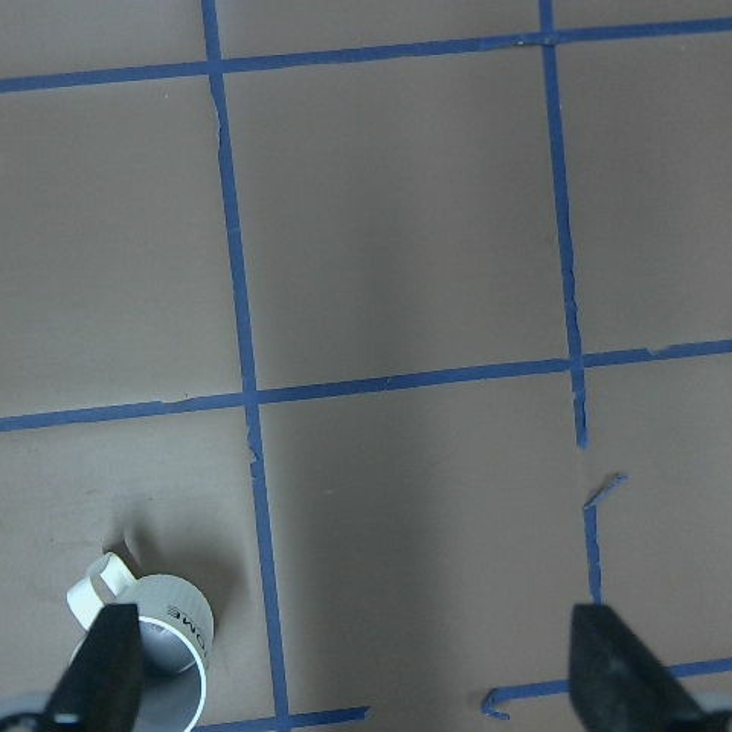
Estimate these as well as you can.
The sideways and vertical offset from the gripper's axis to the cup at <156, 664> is 11 cm to the left and 19 cm down.
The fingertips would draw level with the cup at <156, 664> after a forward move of 31 cm.
